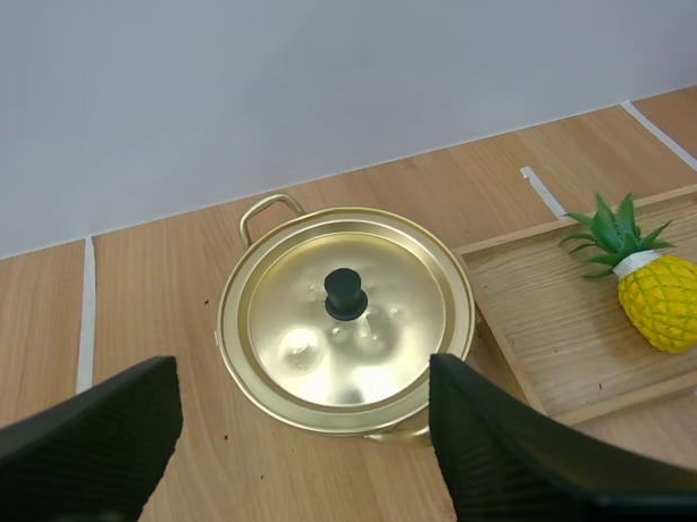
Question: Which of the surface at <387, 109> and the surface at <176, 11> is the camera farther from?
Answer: surface at <387, 109>

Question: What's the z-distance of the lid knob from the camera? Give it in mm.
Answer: 272

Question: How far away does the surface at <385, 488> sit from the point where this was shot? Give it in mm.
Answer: 298

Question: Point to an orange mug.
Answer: no orange mug in view

